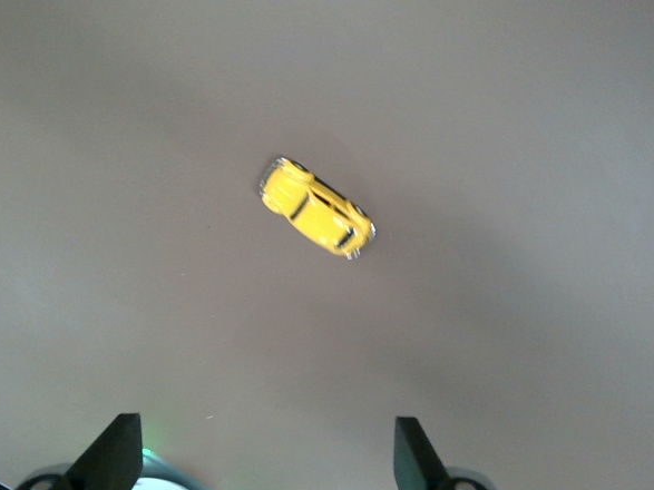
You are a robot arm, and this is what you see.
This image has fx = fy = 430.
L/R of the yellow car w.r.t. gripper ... Right.
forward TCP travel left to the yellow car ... 0.216 m.
